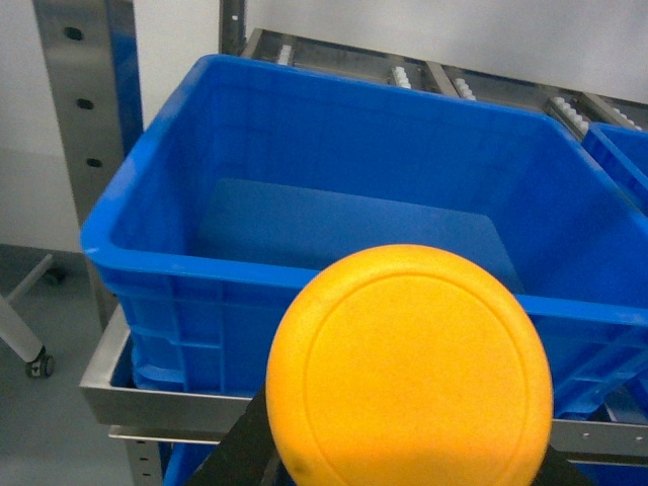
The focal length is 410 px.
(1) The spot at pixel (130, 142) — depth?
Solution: 35.2 centimetres
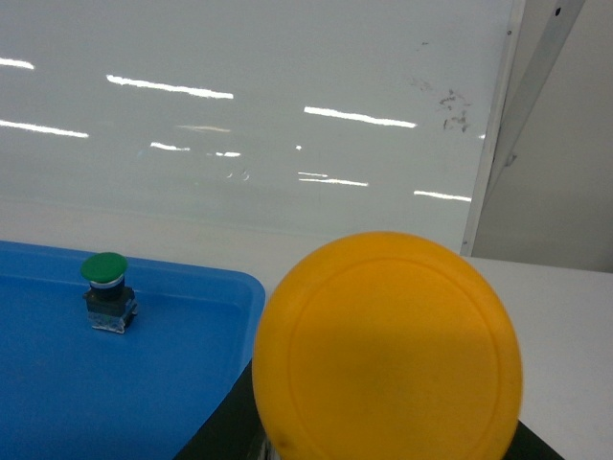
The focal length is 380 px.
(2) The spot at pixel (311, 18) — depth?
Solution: 52.6 centimetres
